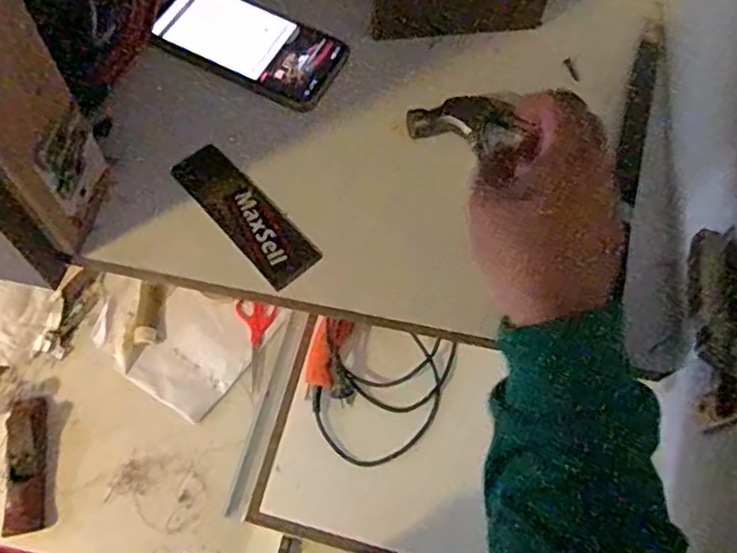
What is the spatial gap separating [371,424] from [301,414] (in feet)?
0.349

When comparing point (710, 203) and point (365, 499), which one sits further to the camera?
point (365, 499)

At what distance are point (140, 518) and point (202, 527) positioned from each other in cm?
9.8

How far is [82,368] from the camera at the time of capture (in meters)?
1.035

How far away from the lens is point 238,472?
97.3 cm

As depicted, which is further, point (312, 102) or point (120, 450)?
point (120, 450)

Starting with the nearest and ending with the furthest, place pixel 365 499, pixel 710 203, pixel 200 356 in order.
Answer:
pixel 710 203, pixel 365 499, pixel 200 356

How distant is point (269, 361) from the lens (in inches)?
41.07

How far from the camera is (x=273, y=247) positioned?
481 mm

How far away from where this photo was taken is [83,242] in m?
0.469

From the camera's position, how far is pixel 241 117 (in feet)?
1.704

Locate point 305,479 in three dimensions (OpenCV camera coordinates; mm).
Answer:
(-92, 290, 956)

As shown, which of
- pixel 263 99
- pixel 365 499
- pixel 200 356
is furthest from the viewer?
pixel 200 356

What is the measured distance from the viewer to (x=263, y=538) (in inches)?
36.61

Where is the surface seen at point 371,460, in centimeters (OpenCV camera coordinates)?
(0.4, 26.3, 95.7)

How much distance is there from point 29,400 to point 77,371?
0.259ft

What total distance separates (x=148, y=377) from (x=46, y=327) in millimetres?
184

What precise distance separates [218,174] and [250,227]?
0.178 ft

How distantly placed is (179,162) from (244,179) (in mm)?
52

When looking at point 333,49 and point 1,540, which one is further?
point 1,540

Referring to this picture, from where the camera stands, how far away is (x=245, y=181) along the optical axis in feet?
1.653

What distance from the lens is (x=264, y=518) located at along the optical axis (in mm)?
937

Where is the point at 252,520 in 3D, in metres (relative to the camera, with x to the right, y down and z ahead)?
(-0.165, 0.341, 0.935)
